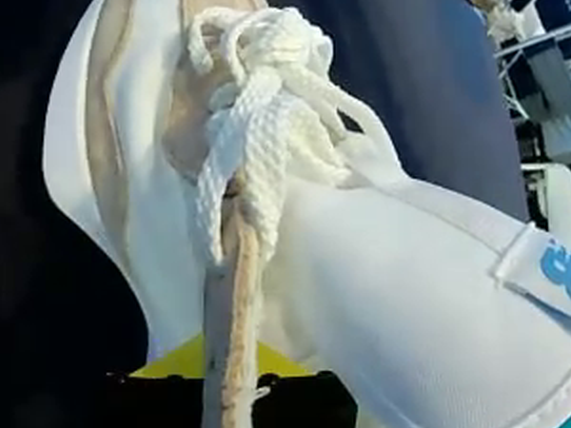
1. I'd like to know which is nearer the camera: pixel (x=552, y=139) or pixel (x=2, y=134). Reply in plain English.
pixel (x=2, y=134)
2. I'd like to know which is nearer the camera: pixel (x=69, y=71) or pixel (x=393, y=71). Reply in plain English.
pixel (x=69, y=71)
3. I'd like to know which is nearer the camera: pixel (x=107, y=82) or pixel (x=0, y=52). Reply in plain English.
pixel (x=107, y=82)
